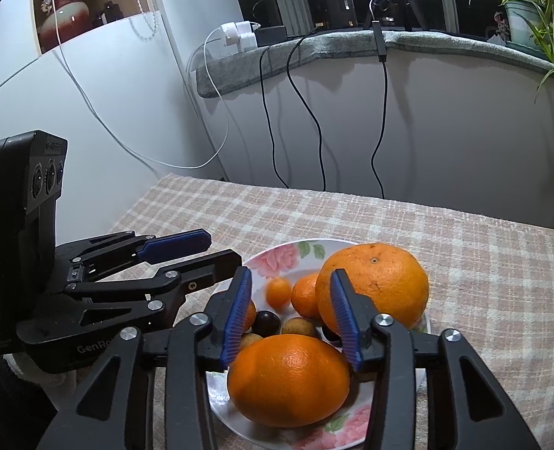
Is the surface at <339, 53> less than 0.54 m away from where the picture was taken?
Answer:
Yes
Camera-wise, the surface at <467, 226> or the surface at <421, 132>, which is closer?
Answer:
The surface at <467, 226>
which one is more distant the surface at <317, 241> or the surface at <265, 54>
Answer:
The surface at <265, 54>
